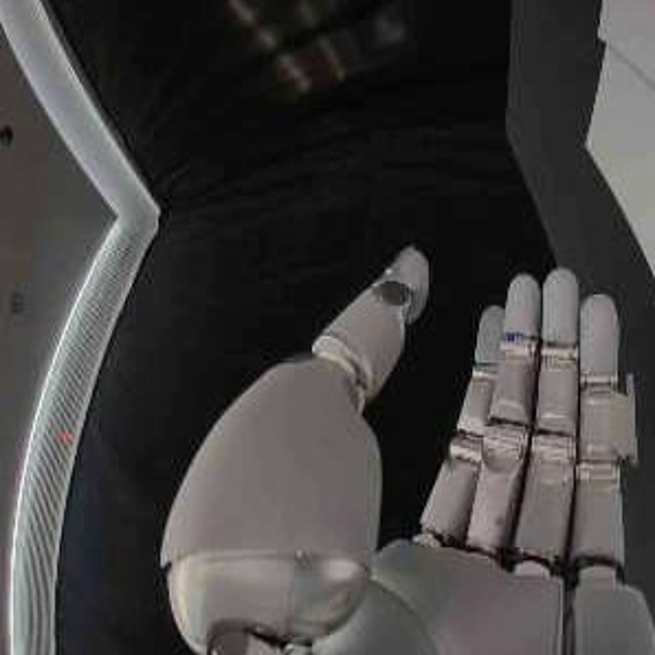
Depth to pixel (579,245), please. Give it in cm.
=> It's 32.1 cm away.
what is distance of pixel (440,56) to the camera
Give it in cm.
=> 89.0 cm, roughly.
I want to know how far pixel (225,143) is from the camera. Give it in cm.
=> Roughly 126.0 cm.
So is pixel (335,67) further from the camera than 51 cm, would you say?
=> yes
